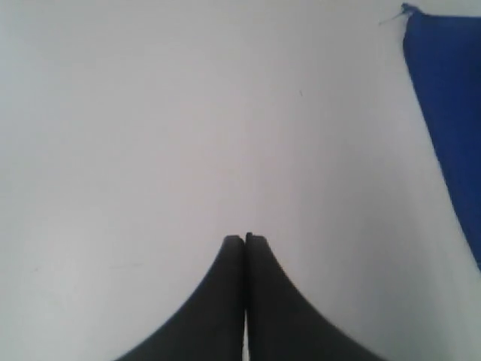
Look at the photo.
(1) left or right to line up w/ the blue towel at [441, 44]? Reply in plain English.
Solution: Hmm, right.
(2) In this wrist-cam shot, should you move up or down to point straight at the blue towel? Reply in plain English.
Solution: Shift up, then it points at the blue towel.
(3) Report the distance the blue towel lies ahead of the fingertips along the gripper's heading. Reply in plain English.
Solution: I'd say 33.2 cm.
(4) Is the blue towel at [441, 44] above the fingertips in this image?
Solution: Yes.
